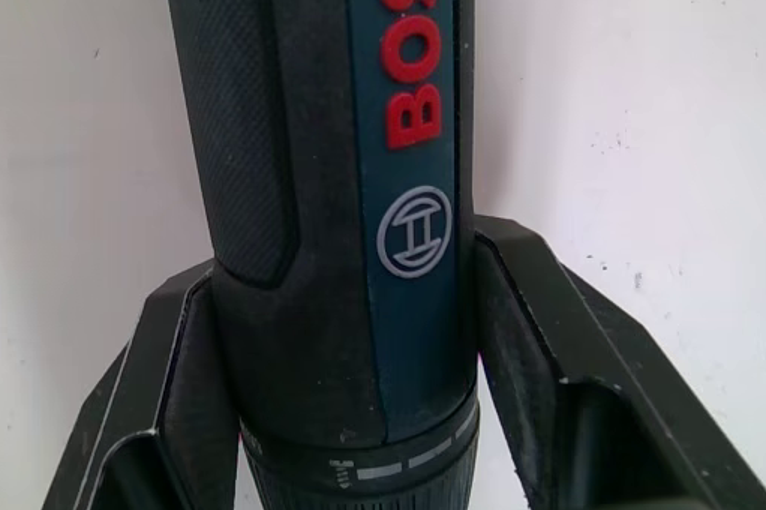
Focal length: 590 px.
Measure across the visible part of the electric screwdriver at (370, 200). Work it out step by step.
True size ~ 3.4 cm
Edge pixels: (204, 202), (471, 200)
Size in pixels = sqrt((471 - 204)**2 + (202 - 200)**2) = 267 px
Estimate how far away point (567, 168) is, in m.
0.106
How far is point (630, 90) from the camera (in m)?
0.100
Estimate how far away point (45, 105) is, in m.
0.097
